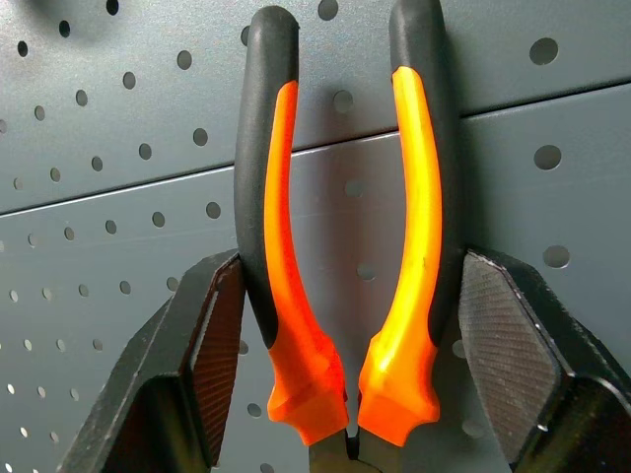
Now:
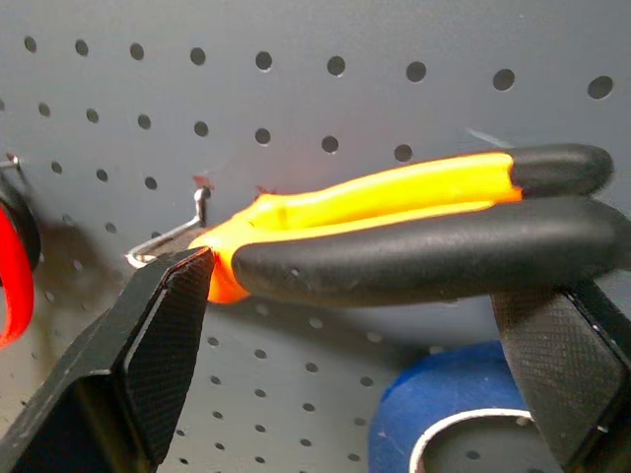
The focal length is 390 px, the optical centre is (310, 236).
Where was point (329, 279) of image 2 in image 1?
moved
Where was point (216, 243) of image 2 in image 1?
moved
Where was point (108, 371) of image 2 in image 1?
on the gripper
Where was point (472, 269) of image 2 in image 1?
on the gripper
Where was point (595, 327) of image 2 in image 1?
on the gripper
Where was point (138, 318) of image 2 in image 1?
on the gripper
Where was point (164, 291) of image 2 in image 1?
on the gripper
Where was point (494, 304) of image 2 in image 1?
on the gripper
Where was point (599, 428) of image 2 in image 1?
on the gripper
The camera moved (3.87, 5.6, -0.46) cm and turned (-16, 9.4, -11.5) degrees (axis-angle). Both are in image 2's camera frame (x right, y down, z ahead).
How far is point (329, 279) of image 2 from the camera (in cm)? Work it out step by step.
Same point in image 1: it moved, so can't triangulate
Depth by eye ≈ 6.9 cm
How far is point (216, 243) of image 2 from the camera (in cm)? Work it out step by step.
Same point in image 1: it moved, so can't triangulate
Depth by eye ≈ 10.3 cm
